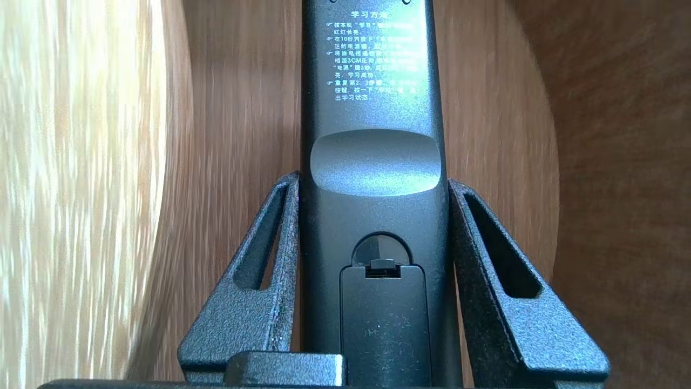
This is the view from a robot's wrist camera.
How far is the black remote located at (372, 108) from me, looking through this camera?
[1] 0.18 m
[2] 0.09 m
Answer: 2
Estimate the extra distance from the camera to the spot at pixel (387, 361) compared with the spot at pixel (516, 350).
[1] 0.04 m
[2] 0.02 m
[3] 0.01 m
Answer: 2
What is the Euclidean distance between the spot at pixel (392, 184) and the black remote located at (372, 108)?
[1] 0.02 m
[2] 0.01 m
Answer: 1
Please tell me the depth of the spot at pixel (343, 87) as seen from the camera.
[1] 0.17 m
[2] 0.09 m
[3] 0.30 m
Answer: 2
